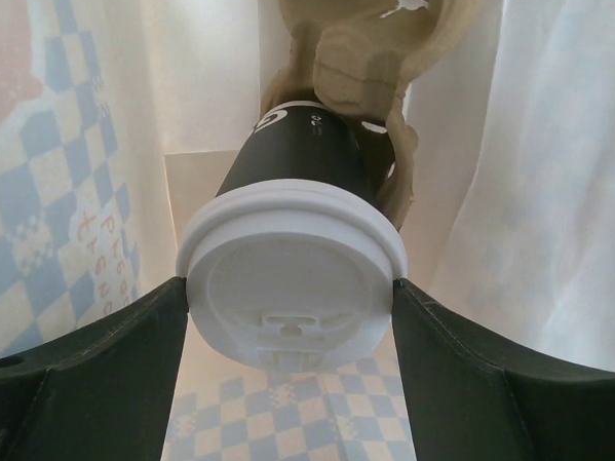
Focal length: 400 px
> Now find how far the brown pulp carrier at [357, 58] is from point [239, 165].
About 8.0 cm.
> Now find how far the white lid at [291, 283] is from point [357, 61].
About 12.0 cm.
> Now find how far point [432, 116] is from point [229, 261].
About 16.7 cm.
